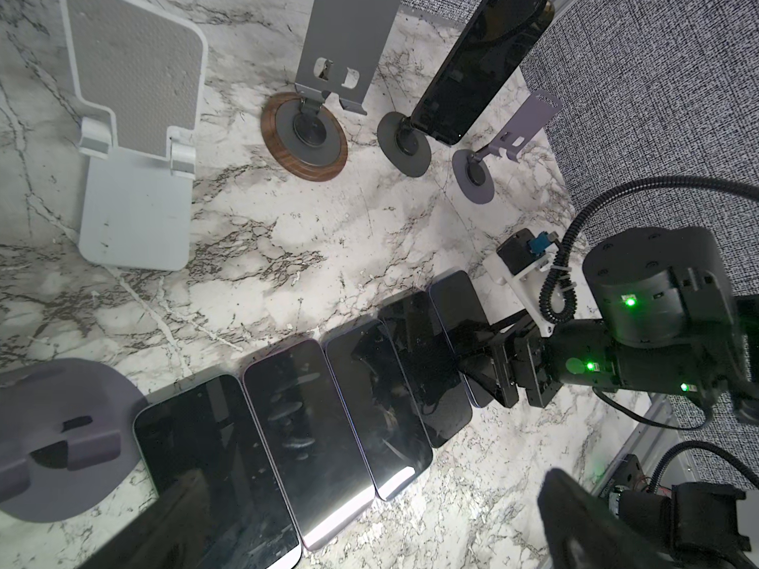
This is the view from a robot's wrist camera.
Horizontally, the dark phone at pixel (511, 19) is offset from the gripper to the right.
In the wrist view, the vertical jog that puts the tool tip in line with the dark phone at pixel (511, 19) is 6 inches up.
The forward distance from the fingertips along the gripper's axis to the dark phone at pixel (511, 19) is 13 inches.
